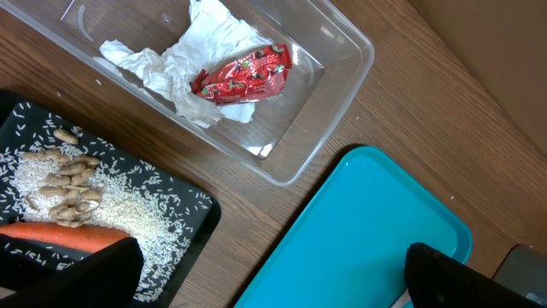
(1) left or right of the jaws: the red wrapper
Solution: left
(2) Tool tip moves 20 inches along its heading. Still short of the carrot afterwards? Answer yes or no.
Solution: No.
(3) In 3D, how far are the fingertips from the black tray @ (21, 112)? Give it in inches. Roughly is fine. Digits only.
Solution: 14
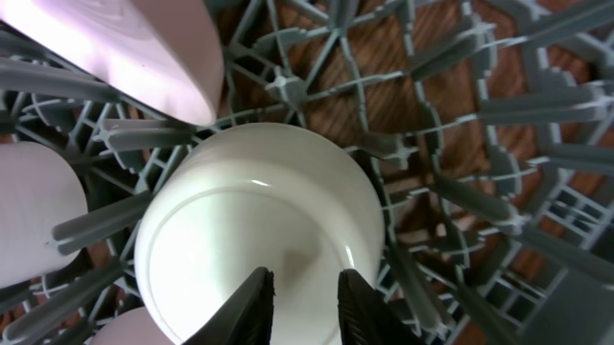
(4) left or right of the jaws: the white bowl @ (43, 201)
Solution: left
(5) Tool tip moves 4 inches along its heading. Still short of the white bowl @ (43, 201) afterwards? Answer yes or no.
Solution: No.
